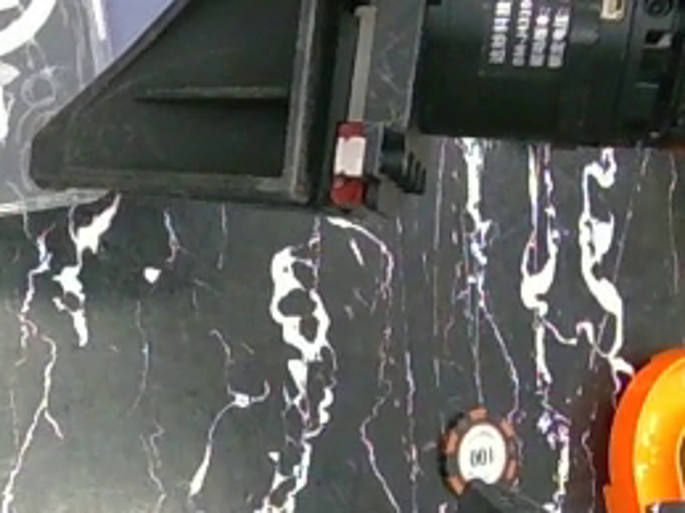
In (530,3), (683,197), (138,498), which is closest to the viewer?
(530,3)

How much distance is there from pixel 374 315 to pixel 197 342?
8.2cm

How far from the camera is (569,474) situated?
479 millimetres

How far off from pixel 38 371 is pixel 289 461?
0.349 ft

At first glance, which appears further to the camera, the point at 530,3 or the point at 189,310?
the point at 189,310

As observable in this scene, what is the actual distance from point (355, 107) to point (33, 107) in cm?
13.6

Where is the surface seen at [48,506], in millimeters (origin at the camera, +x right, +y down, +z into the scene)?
(-96, 82, 326)

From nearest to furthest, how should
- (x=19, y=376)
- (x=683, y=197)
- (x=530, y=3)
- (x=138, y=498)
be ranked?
(x=530, y=3)
(x=19, y=376)
(x=138, y=498)
(x=683, y=197)

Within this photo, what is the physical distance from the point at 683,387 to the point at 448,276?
141mm

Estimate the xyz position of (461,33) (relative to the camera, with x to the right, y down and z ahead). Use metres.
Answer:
(0.026, -0.051, 0.254)

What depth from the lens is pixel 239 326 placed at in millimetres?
378

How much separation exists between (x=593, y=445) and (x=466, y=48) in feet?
0.93

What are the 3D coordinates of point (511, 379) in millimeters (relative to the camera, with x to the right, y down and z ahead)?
(71, 54, 461)

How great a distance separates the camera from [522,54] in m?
0.25

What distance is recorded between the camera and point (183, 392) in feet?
1.19

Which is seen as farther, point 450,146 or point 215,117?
point 450,146

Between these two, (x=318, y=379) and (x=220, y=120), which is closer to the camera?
(x=220, y=120)

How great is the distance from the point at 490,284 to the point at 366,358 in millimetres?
74

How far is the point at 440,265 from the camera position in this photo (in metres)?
0.44

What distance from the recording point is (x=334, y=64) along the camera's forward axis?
255 millimetres

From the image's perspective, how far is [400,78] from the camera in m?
0.24

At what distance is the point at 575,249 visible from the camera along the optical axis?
492 millimetres

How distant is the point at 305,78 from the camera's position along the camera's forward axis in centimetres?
24.2
